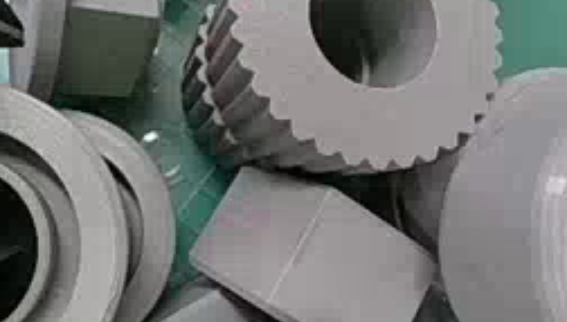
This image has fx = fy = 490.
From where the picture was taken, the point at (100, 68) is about 19 cm away.
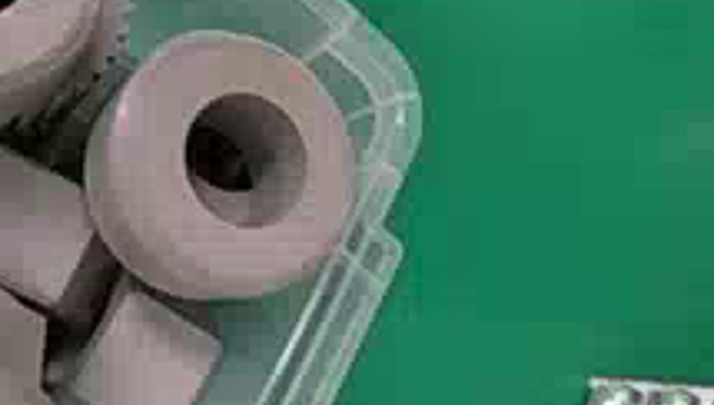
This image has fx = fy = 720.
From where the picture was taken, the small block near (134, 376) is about 29 cm away.
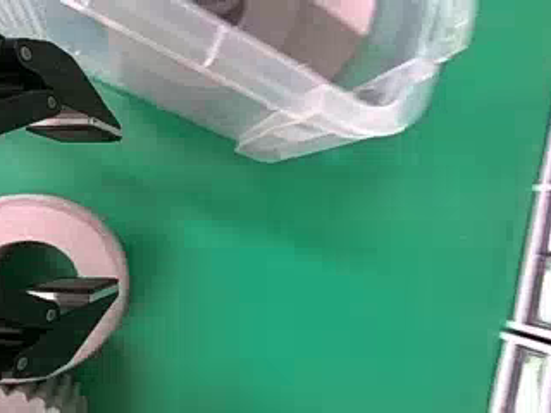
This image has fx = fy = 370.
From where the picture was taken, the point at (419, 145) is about 37 cm away.
